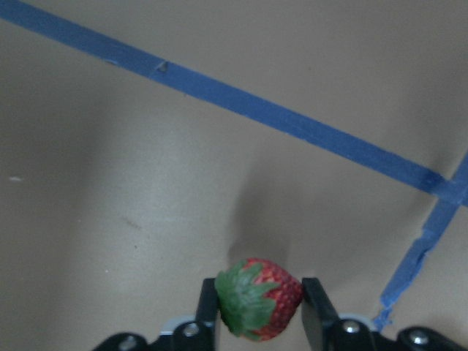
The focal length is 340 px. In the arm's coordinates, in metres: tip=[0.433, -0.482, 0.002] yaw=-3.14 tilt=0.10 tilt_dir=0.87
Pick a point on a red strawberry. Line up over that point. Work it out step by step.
Red strawberry: pixel (260, 296)
Going straight down, the gripper lands at: (260, 298)
Error right in the picture ≈ 0.000 m
Error up in the picture ≈ 0.017 m
Picture right, in the arm's axes = (cos(yaw), sin(yaw)) = (cos(-3.14), sin(-3.14)) = (-1.000, -0.002)
Picture up, in the arm's axes = (-sin(yaw), cos(yaw)) = (0.002, -1.000)
Move = error right * picture right + error up * picture up = 0.000 * (-1.000, -0.002) + 0.017 * (0.002, -1.000) = (0.000, -0.017) m
Goal = tip + move = (0.433, -0.482) + (0.000, -0.017) = (0.433, -0.499) m
Distance to move = sqrt(0.000^2 + (-0.017)^2) = 0.017 m
Lined up to begin with (within 0.02 m)? 0.017 < 0.02, so yes
